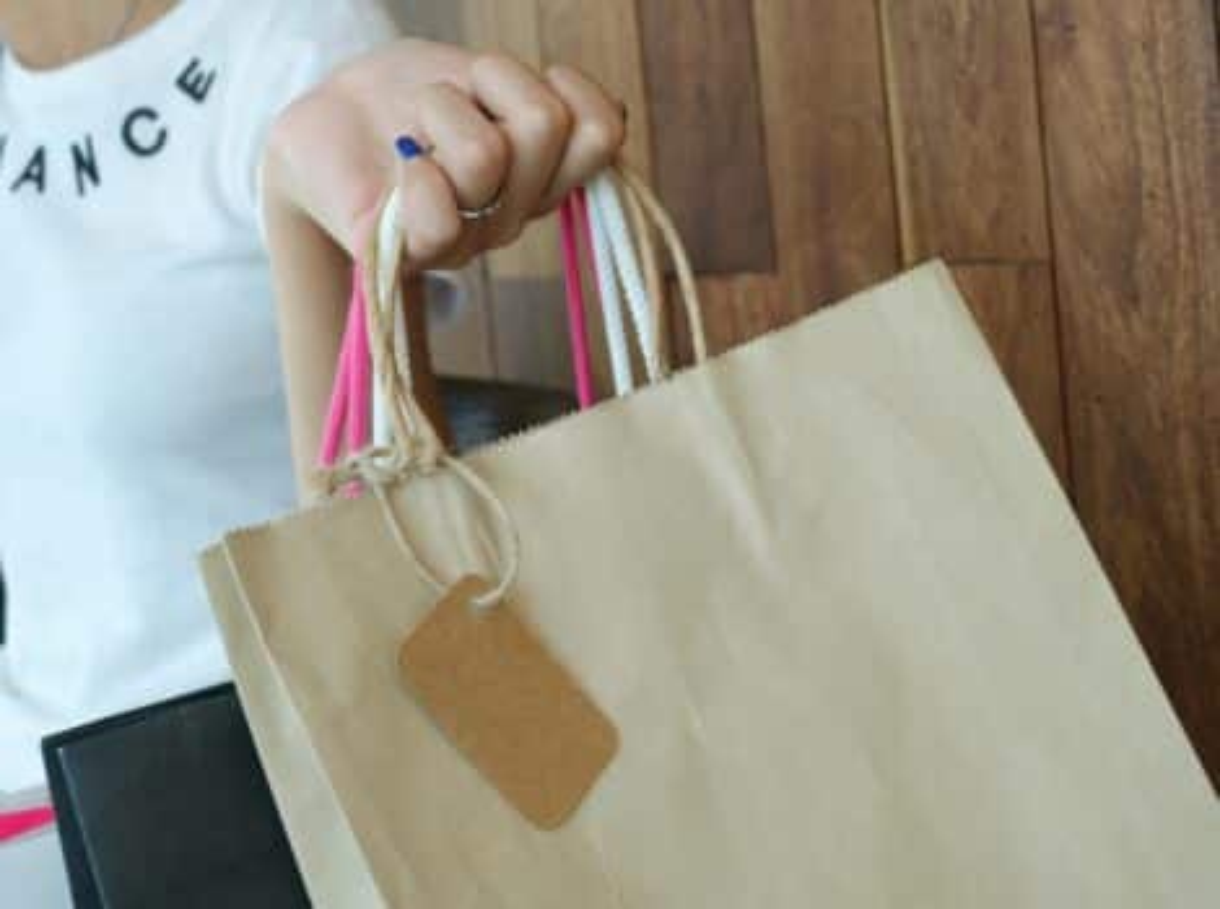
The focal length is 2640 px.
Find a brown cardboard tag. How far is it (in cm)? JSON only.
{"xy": [507, 705], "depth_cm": 88.2}
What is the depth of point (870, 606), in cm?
94.4
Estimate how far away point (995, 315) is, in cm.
129.1
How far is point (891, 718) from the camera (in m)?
0.934
